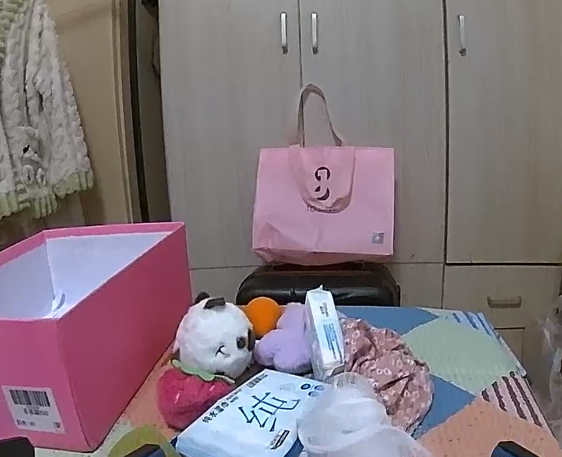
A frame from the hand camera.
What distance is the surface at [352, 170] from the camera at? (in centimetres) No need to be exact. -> roughly 113 cm
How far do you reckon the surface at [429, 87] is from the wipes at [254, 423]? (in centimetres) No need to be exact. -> roughly 104 cm
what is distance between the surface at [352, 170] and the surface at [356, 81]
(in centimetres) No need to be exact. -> roughly 23 cm
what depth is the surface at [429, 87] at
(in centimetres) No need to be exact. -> roughly 116 cm
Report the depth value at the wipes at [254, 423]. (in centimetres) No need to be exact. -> roughly 33 cm
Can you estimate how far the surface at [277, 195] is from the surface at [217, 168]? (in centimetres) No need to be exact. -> roughly 20 cm
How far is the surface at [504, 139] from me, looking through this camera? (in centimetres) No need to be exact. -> roughly 117 cm
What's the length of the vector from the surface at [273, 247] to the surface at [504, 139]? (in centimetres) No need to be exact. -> roughly 64 cm
